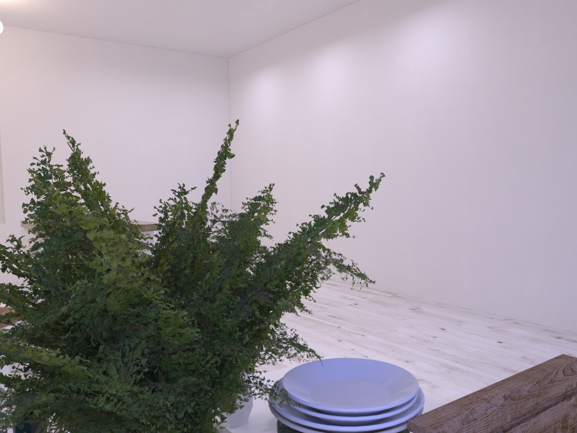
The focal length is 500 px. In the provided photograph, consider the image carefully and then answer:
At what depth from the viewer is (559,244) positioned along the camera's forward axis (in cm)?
357

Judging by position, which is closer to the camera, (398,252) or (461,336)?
(461,336)

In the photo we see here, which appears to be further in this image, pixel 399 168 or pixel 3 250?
pixel 399 168

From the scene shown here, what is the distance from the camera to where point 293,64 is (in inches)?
237

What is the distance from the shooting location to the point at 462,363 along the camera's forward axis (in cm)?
296

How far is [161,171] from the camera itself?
22.2ft

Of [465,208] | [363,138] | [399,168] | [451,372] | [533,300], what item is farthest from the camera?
[363,138]

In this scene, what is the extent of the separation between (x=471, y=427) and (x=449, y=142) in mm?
4069

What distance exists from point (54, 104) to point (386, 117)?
3925 mm

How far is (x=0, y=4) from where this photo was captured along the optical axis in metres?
5.02

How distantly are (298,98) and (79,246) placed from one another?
574 cm

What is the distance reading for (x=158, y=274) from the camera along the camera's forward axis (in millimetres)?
506

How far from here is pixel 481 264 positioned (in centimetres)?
409

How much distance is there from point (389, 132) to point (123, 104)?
3.56 meters

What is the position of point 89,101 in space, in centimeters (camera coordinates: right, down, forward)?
(-247, -142, 620)

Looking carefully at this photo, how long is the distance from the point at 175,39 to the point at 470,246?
14.5ft

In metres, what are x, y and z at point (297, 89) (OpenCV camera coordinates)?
(0.10, -1.52, 5.98)

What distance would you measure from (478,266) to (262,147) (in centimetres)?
346

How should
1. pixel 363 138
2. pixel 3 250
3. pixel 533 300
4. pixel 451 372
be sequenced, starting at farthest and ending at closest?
1. pixel 363 138
2. pixel 533 300
3. pixel 451 372
4. pixel 3 250

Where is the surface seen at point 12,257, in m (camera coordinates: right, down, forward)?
(-0.26, 0.04, 0.47)

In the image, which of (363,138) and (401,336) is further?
(363,138)

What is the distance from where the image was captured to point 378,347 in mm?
3289

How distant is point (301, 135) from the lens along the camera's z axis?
5967 millimetres
